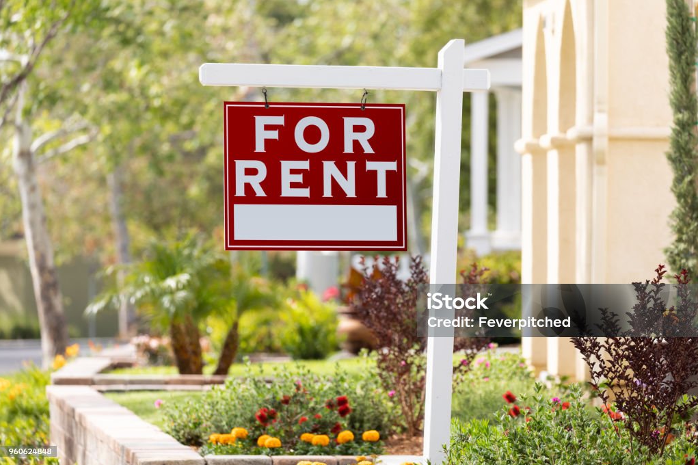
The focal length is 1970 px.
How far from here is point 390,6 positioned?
169 ft

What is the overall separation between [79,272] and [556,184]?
46.2m

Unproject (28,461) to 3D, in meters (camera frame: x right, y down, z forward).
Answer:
(-2.80, 2.00, 17.23)

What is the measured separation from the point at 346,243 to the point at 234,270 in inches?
479

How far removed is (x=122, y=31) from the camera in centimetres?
3002

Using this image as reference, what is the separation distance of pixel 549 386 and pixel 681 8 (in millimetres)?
4139

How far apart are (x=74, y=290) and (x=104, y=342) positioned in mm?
6202

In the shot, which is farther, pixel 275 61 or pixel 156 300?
pixel 275 61

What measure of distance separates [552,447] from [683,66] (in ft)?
18.2

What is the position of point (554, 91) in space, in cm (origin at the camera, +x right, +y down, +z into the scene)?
(198, -136, 1900)

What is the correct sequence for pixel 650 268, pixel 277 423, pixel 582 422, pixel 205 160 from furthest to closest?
1. pixel 205 160
2. pixel 650 268
3. pixel 277 423
4. pixel 582 422

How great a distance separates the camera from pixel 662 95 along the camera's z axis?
16625mm

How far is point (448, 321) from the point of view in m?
10.9

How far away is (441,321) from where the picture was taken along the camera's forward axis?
35.9ft

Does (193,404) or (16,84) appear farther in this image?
(16,84)

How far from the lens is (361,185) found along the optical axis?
11.0 metres

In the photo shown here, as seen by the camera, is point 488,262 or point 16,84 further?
point 488,262

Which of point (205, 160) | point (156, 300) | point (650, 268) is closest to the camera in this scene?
point (650, 268)

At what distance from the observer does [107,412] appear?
15343mm

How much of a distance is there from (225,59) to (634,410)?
29646mm

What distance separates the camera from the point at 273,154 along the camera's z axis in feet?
36.1

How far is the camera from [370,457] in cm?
1211

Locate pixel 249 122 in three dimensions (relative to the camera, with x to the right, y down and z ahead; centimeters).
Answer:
(-55, -61, 1098)
